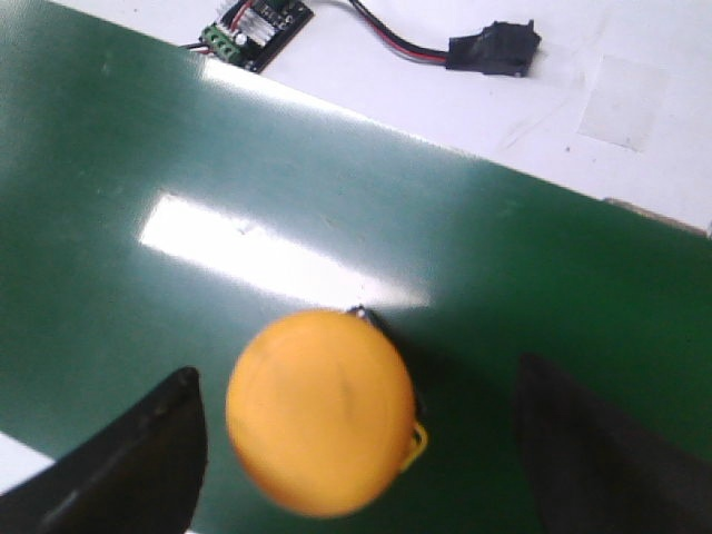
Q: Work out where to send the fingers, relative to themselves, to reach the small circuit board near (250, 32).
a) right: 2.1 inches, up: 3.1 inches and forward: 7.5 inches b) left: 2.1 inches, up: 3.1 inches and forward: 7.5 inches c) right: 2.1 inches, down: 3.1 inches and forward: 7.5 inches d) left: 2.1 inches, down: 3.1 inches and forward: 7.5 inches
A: b
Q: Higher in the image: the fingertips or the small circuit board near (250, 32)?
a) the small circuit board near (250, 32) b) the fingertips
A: a
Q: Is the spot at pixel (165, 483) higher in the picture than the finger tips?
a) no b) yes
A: a
